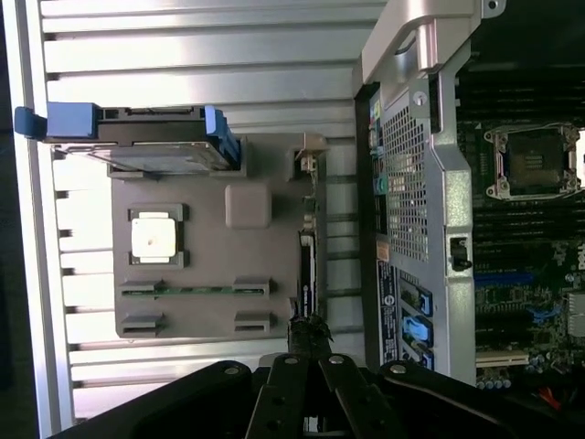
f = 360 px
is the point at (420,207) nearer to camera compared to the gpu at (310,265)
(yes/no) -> yes
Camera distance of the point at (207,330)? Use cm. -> 37.0
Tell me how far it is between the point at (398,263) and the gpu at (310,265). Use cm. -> 7.3
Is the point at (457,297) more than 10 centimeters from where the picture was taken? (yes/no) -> yes
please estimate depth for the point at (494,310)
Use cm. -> 36.6
